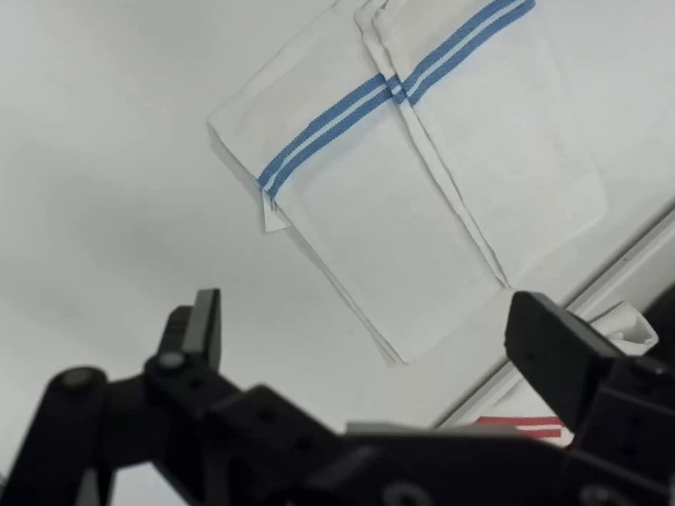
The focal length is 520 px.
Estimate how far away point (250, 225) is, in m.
0.453
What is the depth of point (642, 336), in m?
0.543
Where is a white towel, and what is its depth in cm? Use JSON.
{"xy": [464, 40], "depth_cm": 42.3}
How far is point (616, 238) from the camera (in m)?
0.543
